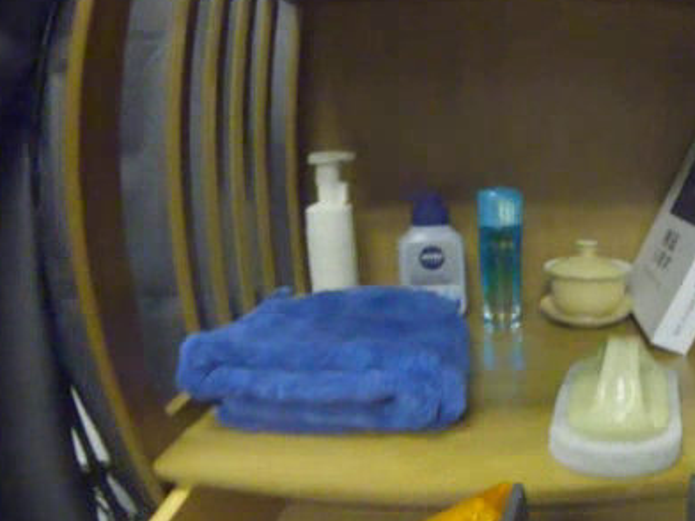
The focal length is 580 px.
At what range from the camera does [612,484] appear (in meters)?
0.259

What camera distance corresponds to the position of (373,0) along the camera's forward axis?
57.8 cm

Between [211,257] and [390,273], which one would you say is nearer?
[211,257]

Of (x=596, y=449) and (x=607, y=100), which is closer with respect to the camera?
(x=596, y=449)

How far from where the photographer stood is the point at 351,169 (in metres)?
0.626

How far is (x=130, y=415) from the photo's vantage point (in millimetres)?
324

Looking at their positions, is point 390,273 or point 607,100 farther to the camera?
point 390,273

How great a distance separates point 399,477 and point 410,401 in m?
0.053

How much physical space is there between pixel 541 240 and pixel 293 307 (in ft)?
0.976

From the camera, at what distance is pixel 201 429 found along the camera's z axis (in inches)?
14.96

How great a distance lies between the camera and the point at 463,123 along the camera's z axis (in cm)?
58.7

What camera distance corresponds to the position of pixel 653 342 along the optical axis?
0.412 metres

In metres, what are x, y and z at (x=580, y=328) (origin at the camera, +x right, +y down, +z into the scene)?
(0.213, 0.074, 0.502)

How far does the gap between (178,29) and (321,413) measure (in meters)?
0.306

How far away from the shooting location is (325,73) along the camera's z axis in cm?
61.2

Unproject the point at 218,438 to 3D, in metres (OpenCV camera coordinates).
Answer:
(-0.095, 0.128, 0.366)

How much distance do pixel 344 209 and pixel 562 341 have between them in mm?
245
